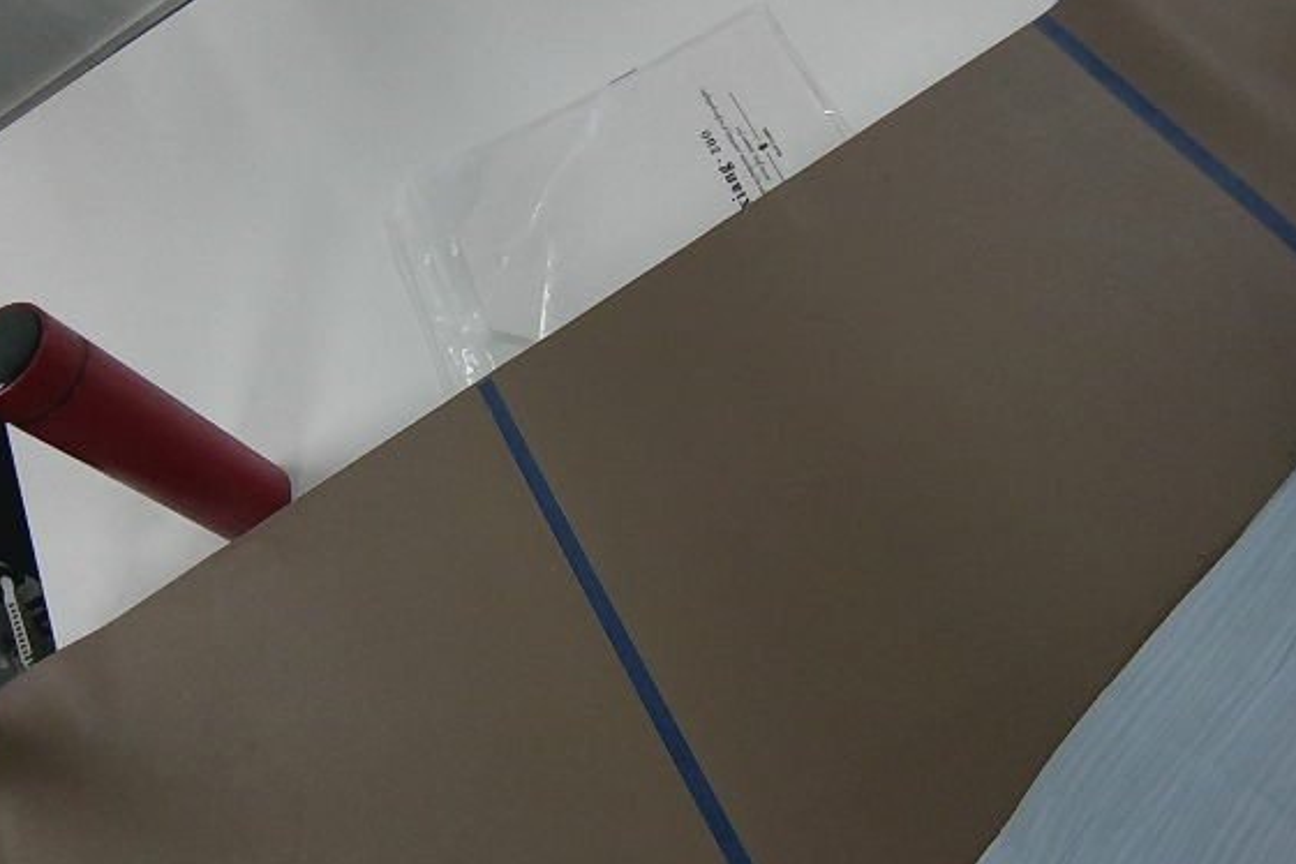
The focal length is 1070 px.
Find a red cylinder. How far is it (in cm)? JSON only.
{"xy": [75, 398], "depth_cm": 61.9}
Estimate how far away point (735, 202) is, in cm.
78.1
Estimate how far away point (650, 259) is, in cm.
78.2
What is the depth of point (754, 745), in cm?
52.0
